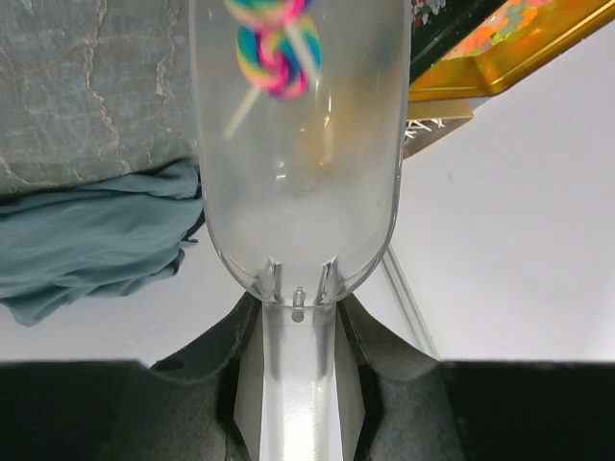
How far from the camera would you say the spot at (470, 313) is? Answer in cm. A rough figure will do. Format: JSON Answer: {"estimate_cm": 73}
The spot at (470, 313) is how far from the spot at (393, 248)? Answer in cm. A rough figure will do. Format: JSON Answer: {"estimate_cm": 21}
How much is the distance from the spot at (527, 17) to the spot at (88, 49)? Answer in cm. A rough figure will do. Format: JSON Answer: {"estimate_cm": 35}
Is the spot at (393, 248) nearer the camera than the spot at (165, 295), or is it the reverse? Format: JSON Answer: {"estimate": "spot at (165, 295)"}
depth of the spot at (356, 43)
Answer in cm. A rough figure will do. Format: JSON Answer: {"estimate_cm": 10}
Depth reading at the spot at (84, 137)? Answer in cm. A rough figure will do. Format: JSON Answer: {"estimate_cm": 27}
